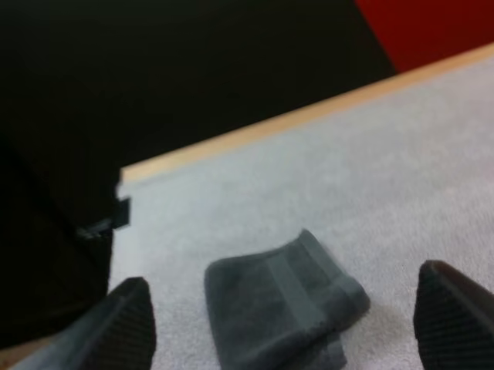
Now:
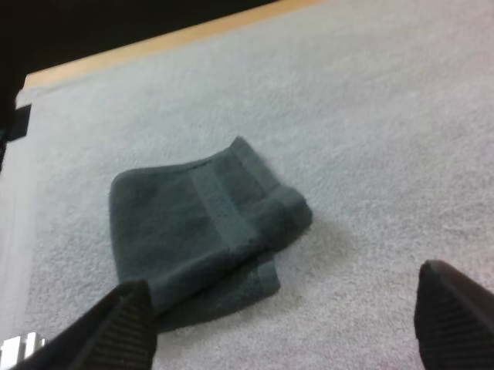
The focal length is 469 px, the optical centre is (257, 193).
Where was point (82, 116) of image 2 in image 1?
[173, 207]
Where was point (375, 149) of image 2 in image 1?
[420, 240]
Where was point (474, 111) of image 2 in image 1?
out of view
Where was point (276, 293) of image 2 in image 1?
[344, 367]
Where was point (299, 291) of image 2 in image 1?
[363, 367]
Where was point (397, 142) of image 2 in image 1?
[439, 235]
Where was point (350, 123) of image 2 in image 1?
[398, 216]
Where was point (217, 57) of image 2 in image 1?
[281, 154]
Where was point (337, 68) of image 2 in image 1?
[384, 165]
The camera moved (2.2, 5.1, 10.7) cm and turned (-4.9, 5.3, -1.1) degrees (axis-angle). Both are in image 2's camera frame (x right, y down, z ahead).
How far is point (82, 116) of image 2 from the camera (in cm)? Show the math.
In image 1: (173, 207)
Lens distortion: small
With the camera's turn undone = (173, 207) rotated by (4.9, -5.3, 1.1) degrees = (127, 165)
Shift in y = 165 - 116 = 49 px
Pixels from centre = 165 - 193 = -28 px
Depth = (focal length × move down - pixels from centre × move ahead) / shift = (469 × 5.1 - (-28) × 10.7) / 49 = (2391.9 - (-299.6)) / 49 = 2691.5 / 49 = 54.9 cm
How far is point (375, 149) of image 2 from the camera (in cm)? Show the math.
In image 1: (420, 240)
Lens distortion: small
With the camera's turn undone = (420, 240) rotated by (4.9, -5.3, 1.1) degrees = (372, 202)
Shift in y = 202 - 149 = 53 px
Pixels from centre = 202 - 193 = 9 px
Depth = (focal length × move down - pixels from centre × move ahead) / shift = (469 × 5.1 - 9 × 10.7) / 53 = (2391.9 - 96.3) / 53 = 2295.6 / 53 = 43.3 cm
